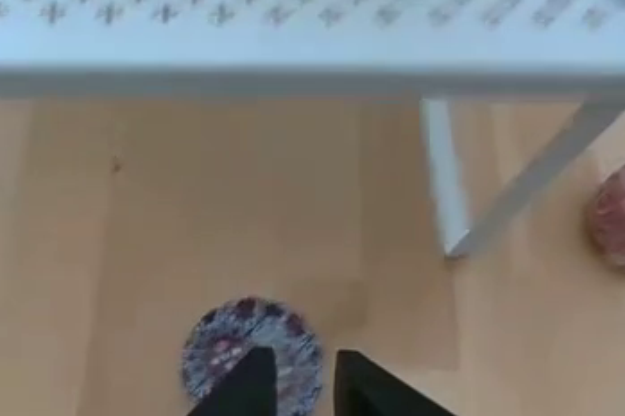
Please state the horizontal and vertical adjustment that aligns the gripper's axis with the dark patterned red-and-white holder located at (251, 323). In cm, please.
Left: 1.2 centimeters / down: 5.1 centimeters.
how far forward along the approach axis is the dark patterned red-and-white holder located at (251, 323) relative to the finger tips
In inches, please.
5.3 inches.
